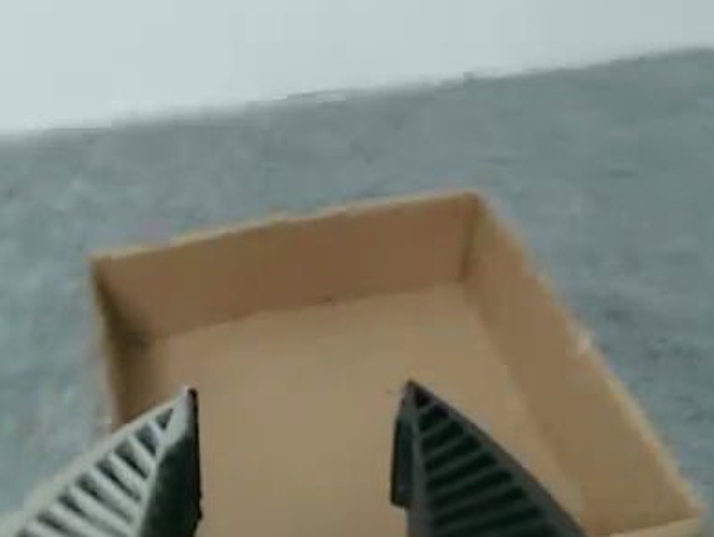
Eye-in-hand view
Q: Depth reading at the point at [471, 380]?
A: Approximately 0.350m.
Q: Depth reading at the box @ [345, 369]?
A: Depth: 0.353m.
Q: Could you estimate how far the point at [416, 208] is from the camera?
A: Estimated at 0.352m.
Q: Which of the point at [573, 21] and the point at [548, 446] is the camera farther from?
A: The point at [573, 21] lies farther out.
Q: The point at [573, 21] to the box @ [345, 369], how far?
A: Close to 0.333m.
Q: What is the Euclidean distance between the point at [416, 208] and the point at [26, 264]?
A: My estimate is 0.216m.
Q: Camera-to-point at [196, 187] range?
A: It's about 0.469m away.
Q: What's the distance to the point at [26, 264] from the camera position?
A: Depth: 0.428m.
